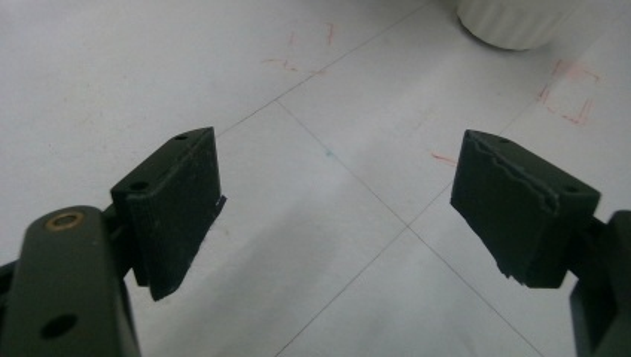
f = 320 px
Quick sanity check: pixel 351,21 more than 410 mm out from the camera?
no
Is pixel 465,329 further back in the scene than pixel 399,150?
no
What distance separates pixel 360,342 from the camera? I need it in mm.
about 121 mm
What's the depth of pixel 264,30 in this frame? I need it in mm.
about 196 mm
